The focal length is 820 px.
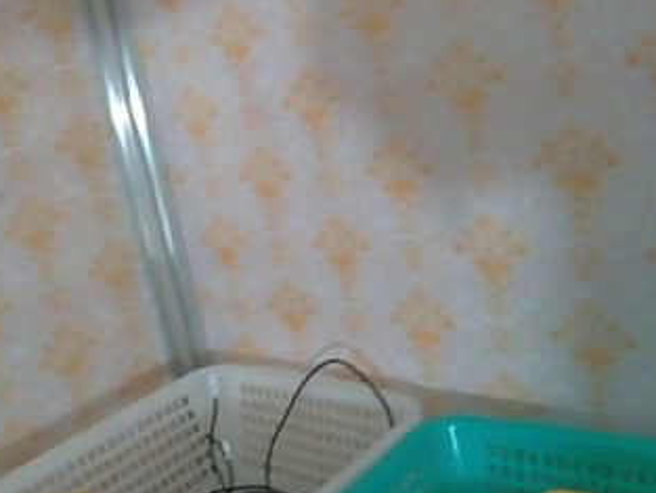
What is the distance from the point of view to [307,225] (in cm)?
70.8

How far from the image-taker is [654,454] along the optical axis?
1.692ft

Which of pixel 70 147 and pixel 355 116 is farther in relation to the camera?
pixel 70 147

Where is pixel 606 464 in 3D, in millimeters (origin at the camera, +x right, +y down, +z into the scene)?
(180, 141, 536)

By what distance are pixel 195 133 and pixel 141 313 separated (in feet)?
0.640

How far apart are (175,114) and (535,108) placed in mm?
367

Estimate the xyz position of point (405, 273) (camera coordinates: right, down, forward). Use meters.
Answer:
(0.061, 0.021, 0.654)

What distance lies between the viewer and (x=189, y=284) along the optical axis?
2.736 feet

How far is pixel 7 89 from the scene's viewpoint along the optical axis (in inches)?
27.95

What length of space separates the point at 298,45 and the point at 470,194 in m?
0.185

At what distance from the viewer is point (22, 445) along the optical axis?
2.400ft

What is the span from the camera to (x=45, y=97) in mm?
736

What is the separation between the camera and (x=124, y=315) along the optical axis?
809 mm

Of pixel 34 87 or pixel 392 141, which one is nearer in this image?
pixel 392 141

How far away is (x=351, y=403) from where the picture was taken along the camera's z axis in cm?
68.6

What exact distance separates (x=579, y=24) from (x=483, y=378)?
10.91 inches

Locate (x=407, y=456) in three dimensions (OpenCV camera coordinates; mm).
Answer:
(55, 146, 575)

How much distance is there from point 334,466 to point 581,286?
27.0 centimetres

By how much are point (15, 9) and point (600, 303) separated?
54.5cm

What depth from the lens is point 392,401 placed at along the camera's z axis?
0.655 m

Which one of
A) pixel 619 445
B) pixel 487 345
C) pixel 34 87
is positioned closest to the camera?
pixel 619 445

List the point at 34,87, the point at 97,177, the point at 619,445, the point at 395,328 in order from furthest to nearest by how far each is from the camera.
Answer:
the point at 97,177
the point at 34,87
the point at 395,328
the point at 619,445

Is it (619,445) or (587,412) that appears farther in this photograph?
(587,412)
